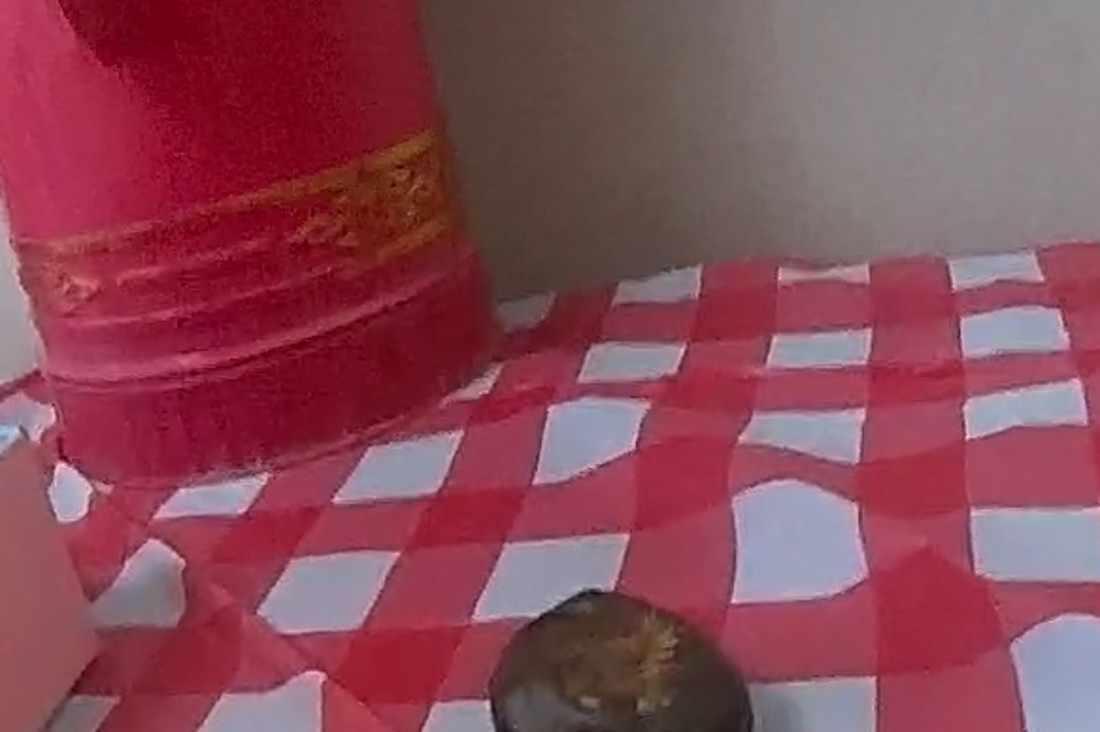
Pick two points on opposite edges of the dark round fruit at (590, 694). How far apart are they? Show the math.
Physical size ≈ 4.4 cm
Endpoints: (491, 673), (753, 729)
Apparent size = sqrt((753 - 491)^2 + (729 - 673)^2) = 268 px
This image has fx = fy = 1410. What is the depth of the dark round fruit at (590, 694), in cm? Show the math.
Distance = focal length * physical size / apparent size = 1410 * 4.4 / 268 = 23.1 cm
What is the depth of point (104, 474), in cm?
39.8
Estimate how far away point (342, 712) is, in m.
0.27
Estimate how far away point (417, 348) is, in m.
0.41
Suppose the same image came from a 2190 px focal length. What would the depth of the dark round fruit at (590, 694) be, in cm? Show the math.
Distance = focal length * physical size / apparent size = 2190 * 4.4 / 268 = 36.0 cm
